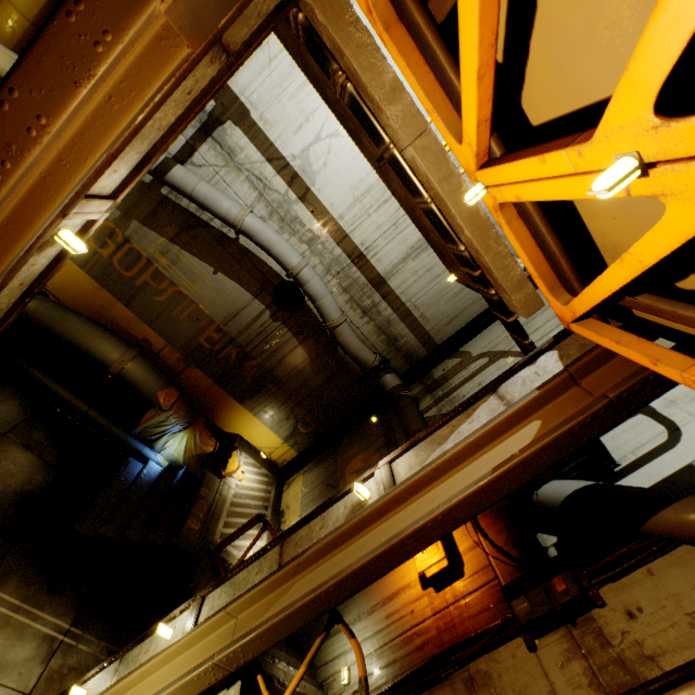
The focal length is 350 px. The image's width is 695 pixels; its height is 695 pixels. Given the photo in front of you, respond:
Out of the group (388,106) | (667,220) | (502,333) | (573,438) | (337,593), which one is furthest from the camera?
(502,333)

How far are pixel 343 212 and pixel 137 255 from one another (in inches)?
202

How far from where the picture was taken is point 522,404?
2.88 m

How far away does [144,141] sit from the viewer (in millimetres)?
2457

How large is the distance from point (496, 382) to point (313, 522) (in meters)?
2.58

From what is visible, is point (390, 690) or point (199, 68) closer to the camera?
point (199, 68)

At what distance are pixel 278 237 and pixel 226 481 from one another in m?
6.10

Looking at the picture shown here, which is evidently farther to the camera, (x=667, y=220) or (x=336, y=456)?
(x=336, y=456)

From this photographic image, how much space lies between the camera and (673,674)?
303 cm

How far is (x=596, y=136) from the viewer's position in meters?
1.11

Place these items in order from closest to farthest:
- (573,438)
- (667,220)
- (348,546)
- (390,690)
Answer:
(667,220)
(573,438)
(348,546)
(390,690)

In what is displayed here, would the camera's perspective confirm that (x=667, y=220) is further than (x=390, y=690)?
No

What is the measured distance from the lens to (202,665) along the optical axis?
3.21 meters

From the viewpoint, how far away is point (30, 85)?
1557 mm

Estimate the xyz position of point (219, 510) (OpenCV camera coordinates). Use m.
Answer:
(-2.94, 3.76, 8.00)

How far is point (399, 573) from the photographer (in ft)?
19.0

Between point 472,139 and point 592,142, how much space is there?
2.52 feet

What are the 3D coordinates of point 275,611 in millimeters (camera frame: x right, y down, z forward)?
(-688, 2519, 3311)

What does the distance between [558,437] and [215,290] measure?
8.32 m

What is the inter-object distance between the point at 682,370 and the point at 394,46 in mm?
2170

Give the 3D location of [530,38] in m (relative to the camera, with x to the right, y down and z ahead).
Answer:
(0.81, -1.37, 1.54)

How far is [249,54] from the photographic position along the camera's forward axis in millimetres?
2447

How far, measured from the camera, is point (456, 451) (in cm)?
301
